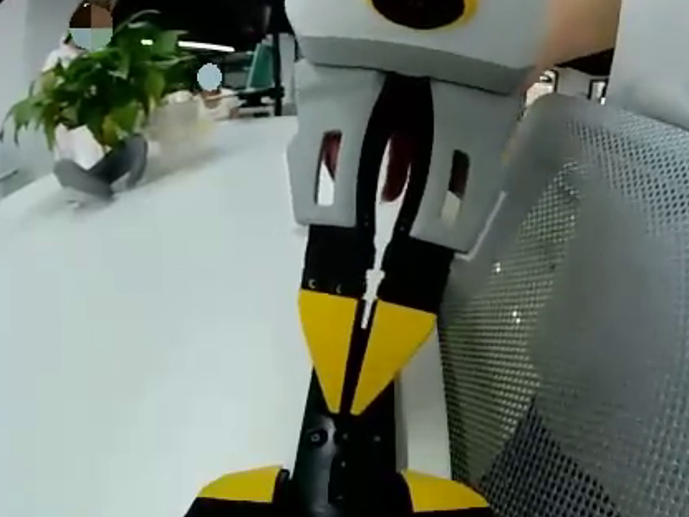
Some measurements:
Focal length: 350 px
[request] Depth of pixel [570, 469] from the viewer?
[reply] 10.7 centimeters.
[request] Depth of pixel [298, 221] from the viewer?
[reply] 12.6 centimeters.
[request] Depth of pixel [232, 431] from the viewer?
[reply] 13.6 centimeters.
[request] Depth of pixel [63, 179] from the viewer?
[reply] 38.1 centimeters.
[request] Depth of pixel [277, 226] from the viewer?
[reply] 33.3 centimeters.
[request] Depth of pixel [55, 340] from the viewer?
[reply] 17.8 centimeters.
